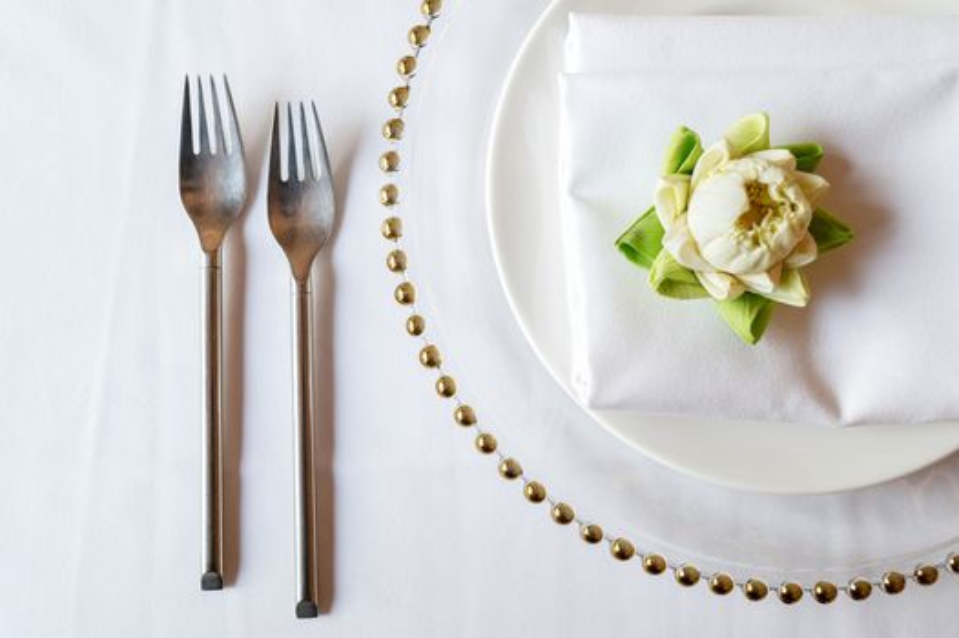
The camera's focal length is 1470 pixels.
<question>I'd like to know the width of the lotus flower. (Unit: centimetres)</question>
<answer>7.5</answer>
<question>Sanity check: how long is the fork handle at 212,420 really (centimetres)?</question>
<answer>13.7</answer>
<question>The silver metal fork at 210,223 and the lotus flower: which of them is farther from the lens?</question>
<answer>silver metal fork</answer>
